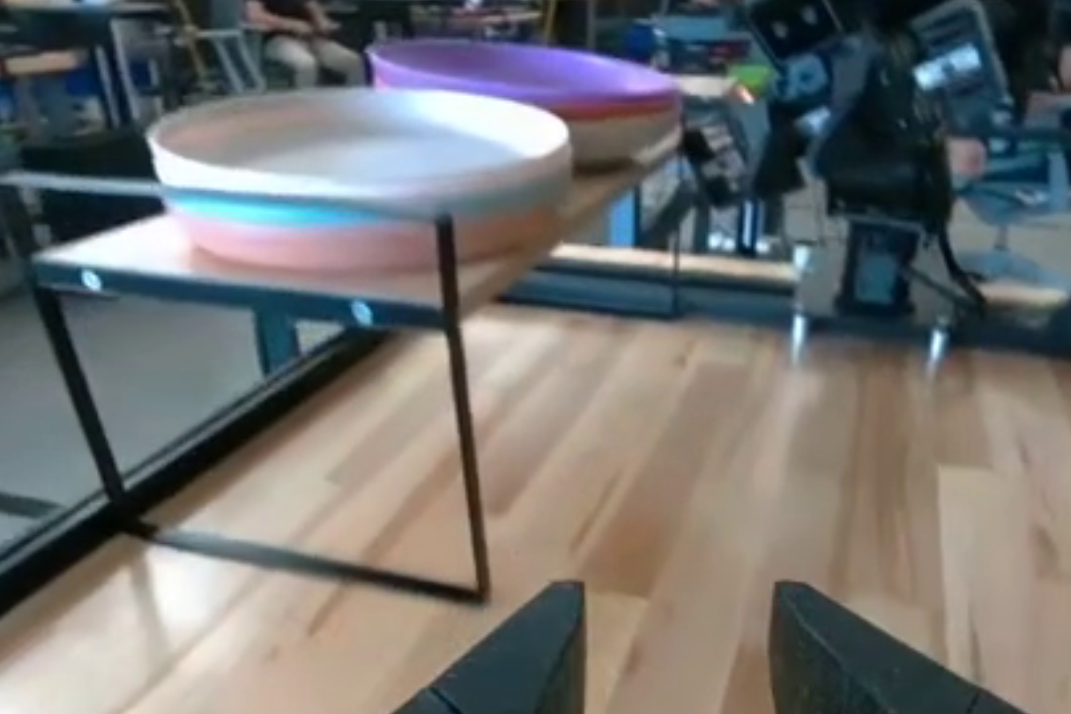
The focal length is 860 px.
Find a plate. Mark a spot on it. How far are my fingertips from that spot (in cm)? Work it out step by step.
Where the fingertips would meet: at (690, 622), depth ≈ 11.0 cm
Plate: at (432, 152), depth ≈ 45.4 cm
Forward = object depth - fingertip depth = 45.4 - 11.0 = 34.4 cm
Right of the fingertips ≈ -10.5 cm
Down from the fingertips ≈ -19.0 cm
Straight-line distance = √(forward² + right² + down²) = √(34.4² + (-10.5)² + (-19.0)²) = 40.7 cm
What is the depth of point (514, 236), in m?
0.373
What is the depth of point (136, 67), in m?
3.827
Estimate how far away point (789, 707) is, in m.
0.095
